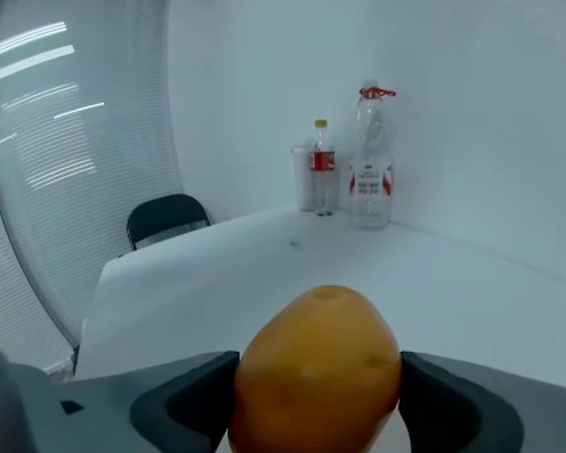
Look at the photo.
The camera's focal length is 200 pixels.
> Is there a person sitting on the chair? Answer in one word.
No
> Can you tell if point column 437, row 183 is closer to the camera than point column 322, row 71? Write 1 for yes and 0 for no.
1
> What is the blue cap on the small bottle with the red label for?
The cap is yellow, not blue.
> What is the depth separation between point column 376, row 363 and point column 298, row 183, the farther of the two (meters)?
Point column 298, row 183 sits 0.538 meters further back.
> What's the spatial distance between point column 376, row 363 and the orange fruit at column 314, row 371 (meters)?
0.022 meters or so.
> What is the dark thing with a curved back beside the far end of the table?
A chair
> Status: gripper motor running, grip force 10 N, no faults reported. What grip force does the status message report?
The reported grip force is 10 N.
